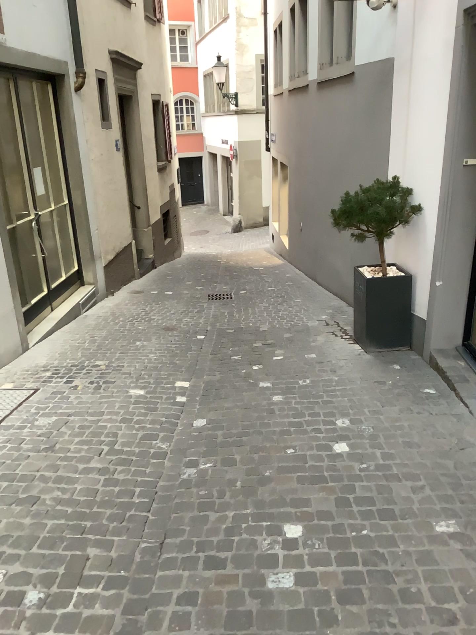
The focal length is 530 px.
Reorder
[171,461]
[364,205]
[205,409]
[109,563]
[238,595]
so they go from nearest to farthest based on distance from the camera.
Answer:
[238,595] → [109,563] → [171,461] → [205,409] → [364,205]

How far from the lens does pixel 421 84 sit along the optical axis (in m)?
4.30

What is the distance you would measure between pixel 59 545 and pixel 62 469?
25.8 inches

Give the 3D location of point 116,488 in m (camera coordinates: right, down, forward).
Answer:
(-0.64, 0.90, 2.75)

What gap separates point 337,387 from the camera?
400 cm

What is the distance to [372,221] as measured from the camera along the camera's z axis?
14.8 ft

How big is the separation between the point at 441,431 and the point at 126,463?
1.87 meters

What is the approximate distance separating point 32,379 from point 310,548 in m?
2.89

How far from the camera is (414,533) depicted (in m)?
2.29

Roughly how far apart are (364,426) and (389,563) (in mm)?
1247

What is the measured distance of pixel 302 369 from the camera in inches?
174

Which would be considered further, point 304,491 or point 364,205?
point 364,205

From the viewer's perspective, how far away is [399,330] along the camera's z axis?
188 inches

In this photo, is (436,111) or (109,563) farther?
(436,111)

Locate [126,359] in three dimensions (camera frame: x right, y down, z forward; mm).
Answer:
(-1012, 396, 4758)

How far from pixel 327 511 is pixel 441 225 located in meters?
2.46

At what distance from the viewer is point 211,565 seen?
2178mm

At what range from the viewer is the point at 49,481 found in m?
2.81

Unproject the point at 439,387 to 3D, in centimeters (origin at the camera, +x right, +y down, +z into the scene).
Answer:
(146, 52, 387)

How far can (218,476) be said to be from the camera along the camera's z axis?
285 centimetres

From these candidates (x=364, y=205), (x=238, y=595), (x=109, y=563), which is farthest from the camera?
(x=364, y=205)

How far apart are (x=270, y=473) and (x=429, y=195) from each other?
250 cm

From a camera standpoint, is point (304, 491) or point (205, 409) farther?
point (205, 409)
